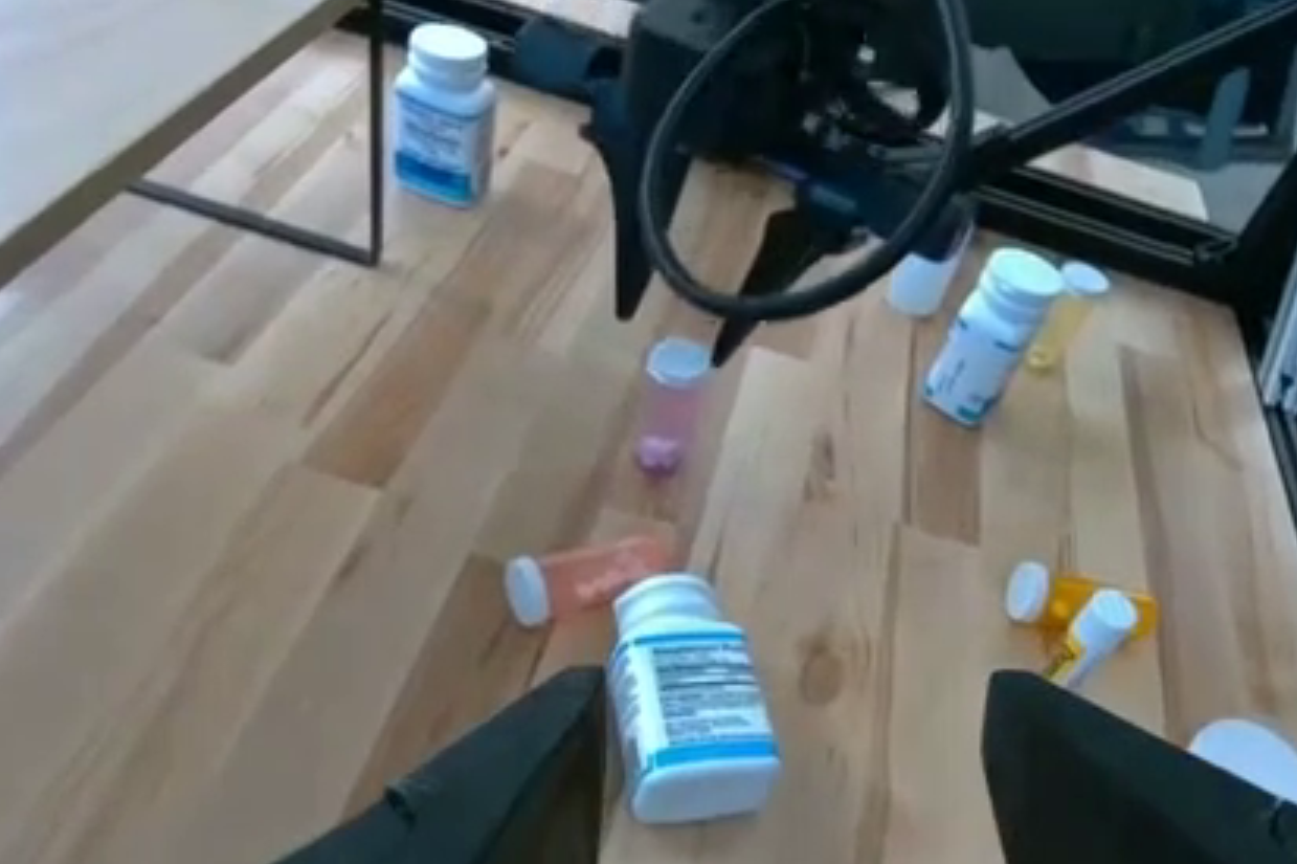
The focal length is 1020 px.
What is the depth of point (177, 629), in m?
0.365
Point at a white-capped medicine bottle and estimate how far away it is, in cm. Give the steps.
Pixel: (698, 736)
Edge pixels: (668, 577), (711, 818)
Size in the image = sqrt((711 - 668)^2 + (818 - 577)^2) = 245 px
Physical size ≈ 8.9 cm
Distance = focal length * physical size / size in the image = 1020 * 8.9 / 245 = 37.1 cm
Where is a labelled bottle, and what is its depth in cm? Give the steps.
Pixel: (560, 582)
Edge pixels: (507, 595), (671, 566)
Size in the image = sqrt((671 - 507)^2 + (595 - 566)^2) = 167 px
Physical size ≈ 7.1 cm
Distance = focal length * physical size / size in the image = 1020 * 7.1 / 167 = 43.4 cm
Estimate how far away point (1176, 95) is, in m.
0.616
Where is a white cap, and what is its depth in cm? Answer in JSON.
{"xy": [1025, 598], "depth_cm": 45.5}
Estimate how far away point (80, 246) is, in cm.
48.5
